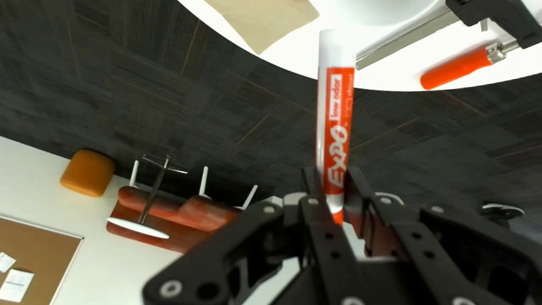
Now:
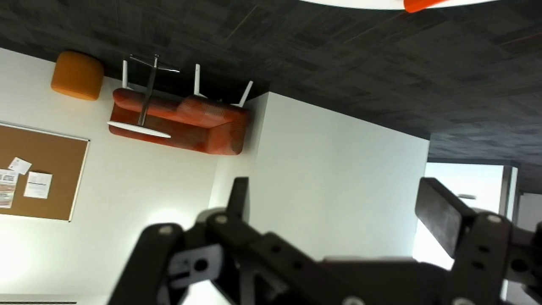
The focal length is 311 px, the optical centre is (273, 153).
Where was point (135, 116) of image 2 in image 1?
[136, 215]
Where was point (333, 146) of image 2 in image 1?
hidden
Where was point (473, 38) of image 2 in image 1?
[468, 151]
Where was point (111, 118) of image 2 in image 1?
[111, 215]
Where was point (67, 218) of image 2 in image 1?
out of view
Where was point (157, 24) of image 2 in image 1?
[175, 128]
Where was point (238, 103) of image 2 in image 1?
[241, 206]
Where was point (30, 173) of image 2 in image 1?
[11, 271]
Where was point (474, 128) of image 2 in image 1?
hidden
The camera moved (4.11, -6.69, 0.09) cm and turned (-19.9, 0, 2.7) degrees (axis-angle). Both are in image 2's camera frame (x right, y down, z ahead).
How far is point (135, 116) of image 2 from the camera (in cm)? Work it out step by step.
In image 1: (136, 215)
Lens distortion: small
Corrected for the turn = (136, 215) rotated by (19.9, 0, -2.7) degrees = (138, 112)
Shift in y = 112 - 116 = -4 px, too small to triangulate
Estimated depth ≈ 528.9 cm
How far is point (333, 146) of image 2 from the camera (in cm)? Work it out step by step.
In image 1: hidden, so can't triangulate
Estimated depth ≈ 482.4 cm
